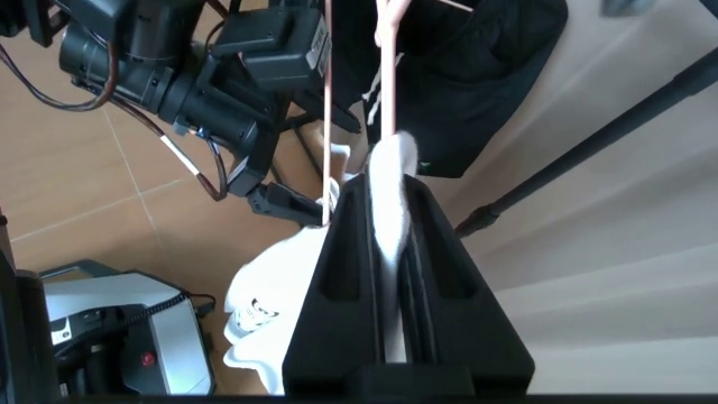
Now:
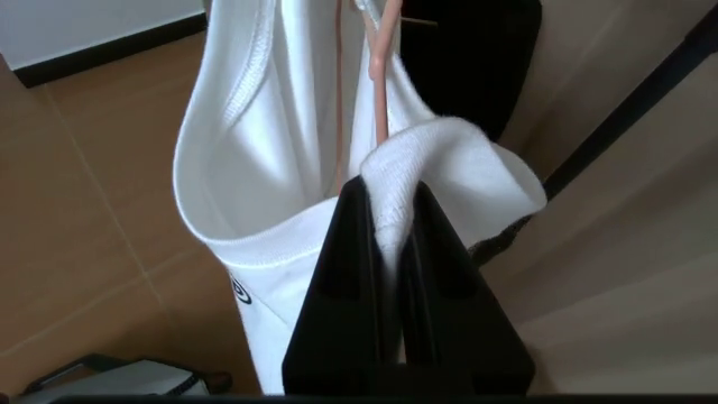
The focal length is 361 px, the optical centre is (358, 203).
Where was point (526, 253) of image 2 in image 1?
[502, 234]
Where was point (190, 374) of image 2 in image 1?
[178, 292]
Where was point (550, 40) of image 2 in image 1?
[568, 43]
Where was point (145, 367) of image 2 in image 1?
[136, 279]
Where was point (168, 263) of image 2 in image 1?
[163, 187]
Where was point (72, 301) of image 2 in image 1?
[65, 208]
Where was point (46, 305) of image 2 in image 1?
[40, 208]
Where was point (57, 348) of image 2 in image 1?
[49, 249]
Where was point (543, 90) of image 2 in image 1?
[551, 88]
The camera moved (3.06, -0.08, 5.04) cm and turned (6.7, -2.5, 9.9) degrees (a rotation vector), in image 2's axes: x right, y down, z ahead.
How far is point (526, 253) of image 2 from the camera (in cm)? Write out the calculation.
Match in image 1: (502, 234)
Lens distortion: small
With the camera's turn undone = (502, 234) rotated by (-6.7, 2.5, -9.9) degrees = (530, 250)
Disparity in x = 530 - 526 = 4 px, too small to triangulate
Estimated depth ≈ 88.4 cm
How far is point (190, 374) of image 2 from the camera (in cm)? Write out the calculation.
Match in image 1: (178, 292)
Lens distortion: small
With the camera's turn undone = (178, 292) rotated by (-6.7, 2.5, -9.9) degrees = (212, 365)
Disparity in x = 212 - 190 = 22 px
Pixels from centre = 212 - 358 = -146 px
Depth = (focal length × move right - pixels from centre × move ahead) / disparity = (361 × 3.06 - (-146) × 5.04) / 22 = (1104.66 - (-735.84)) / 22 = 1840.5 / 22 = 83.7 cm
